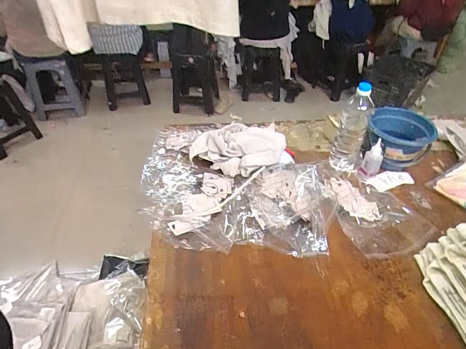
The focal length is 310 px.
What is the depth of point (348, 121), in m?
0.855
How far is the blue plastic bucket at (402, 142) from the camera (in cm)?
96.0
